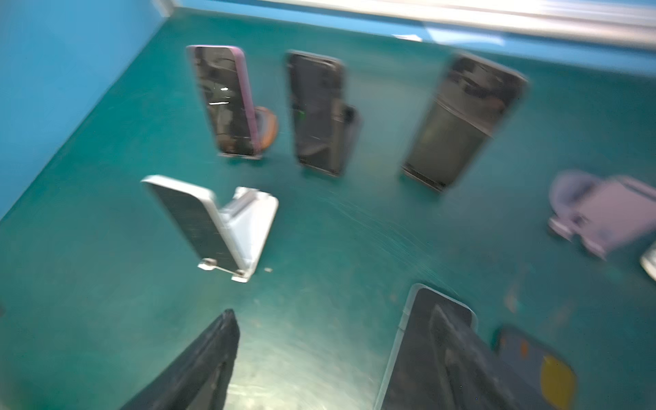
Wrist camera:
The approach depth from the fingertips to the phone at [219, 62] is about 270 millimeters.
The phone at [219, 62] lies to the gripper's left.
